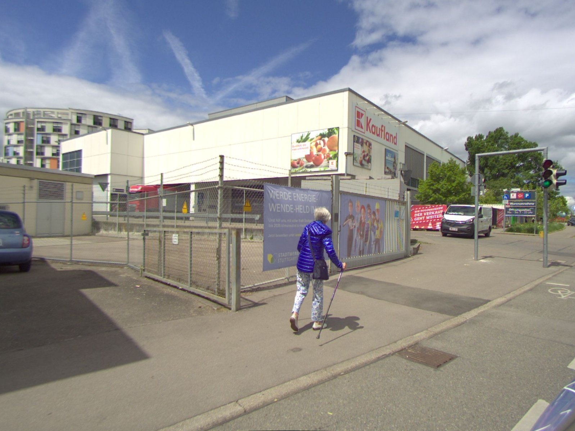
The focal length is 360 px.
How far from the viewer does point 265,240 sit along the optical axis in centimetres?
686

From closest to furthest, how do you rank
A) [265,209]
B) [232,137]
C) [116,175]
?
[265,209] → [232,137] → [116,175]

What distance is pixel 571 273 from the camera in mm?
9684

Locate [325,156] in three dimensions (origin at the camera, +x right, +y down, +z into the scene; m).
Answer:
(3.34, -4.98, 30.99)

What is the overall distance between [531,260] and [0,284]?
1478cm

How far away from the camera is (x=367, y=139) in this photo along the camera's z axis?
32455 mm

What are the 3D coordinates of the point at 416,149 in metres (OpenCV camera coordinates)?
(15.68, -7.77, 43.32)

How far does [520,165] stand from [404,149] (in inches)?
1470

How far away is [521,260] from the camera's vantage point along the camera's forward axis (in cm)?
1225

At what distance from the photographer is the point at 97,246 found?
17.1 metres

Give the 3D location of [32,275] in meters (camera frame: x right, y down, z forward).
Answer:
(-5.97, 1.34, 8.39)

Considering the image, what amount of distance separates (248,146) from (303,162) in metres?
7.40

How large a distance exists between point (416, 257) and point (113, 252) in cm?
1170

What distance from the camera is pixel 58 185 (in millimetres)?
23153

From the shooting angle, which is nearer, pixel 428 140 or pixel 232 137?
pixel 232 137

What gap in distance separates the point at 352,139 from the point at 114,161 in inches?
1270

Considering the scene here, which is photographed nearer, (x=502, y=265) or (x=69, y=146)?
(x=502, y=265)

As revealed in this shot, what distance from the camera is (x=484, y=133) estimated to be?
66263 millimetres

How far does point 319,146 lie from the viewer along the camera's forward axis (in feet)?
103

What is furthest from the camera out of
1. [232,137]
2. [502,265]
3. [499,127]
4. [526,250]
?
[499,127]

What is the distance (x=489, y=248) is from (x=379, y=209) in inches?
273

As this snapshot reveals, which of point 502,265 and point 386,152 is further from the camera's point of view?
point 386,152

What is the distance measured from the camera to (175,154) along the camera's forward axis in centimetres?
4470
